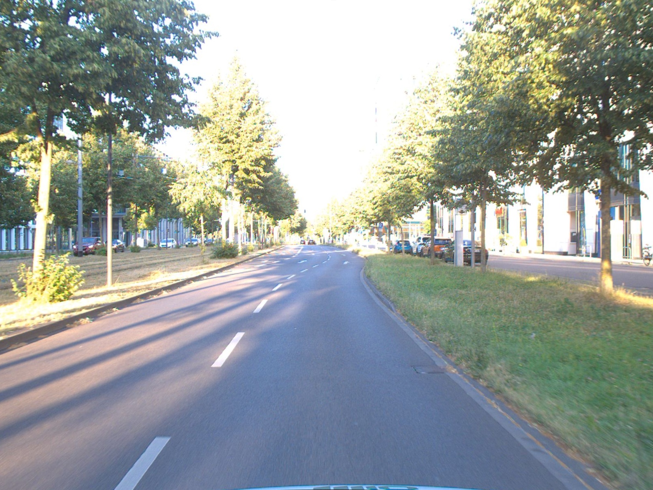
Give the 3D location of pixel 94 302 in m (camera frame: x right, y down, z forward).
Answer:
(-4.84, 1.15, 13.81)

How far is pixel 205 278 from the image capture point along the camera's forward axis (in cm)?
2512

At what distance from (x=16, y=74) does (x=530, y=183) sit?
36.0 feet

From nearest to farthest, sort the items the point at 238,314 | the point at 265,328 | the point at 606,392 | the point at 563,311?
the point at 606,392, the point at 265,328, the point at 563,311, the point at 238,314

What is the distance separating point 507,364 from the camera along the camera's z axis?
764 cm

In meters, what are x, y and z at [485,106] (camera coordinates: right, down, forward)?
(3.18, -2.64, 13.17)

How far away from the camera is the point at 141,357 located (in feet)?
28.3

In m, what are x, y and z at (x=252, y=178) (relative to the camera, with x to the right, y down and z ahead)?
(-4.88, -4.16, 43.36)

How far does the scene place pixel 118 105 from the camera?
1502cm

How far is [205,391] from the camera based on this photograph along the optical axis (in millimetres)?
6864

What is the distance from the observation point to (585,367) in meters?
7.19

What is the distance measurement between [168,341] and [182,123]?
651cm

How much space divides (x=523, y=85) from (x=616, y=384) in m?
8.09

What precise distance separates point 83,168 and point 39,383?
4621 cm

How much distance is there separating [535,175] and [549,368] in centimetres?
880

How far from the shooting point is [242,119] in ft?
135

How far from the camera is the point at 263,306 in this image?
1507 cm

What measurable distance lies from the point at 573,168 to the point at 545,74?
11.2ft

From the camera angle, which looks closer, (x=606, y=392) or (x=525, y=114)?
(x=606, y=392)

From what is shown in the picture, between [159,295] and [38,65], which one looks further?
[159,295]

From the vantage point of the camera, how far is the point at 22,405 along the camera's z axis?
616 centimetres

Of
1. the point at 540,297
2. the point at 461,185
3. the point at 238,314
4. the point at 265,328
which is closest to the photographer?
the point at 265,328
